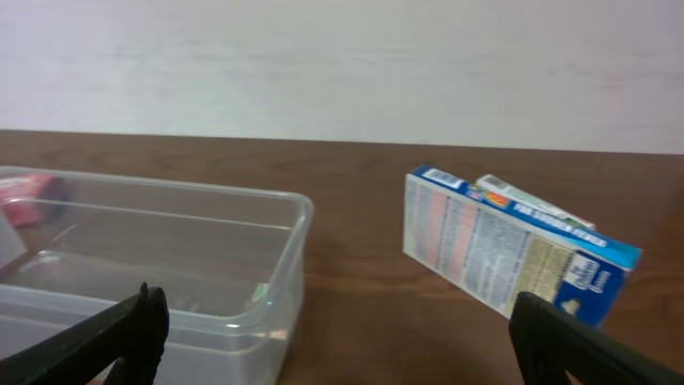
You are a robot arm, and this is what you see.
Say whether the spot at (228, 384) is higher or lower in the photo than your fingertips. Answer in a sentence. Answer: The spot at (228, 384) is lower in the photo.
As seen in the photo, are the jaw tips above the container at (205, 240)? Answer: No.
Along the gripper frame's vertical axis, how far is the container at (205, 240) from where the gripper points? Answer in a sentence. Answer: In gripper coordinates, the vertical correction needed to align with the container at (205, 240) is 109 mm down.
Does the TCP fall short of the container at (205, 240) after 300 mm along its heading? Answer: no
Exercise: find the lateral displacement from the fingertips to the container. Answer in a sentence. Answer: Relative to the jaws, the side-to-side position of the container is 129 mm to the left.
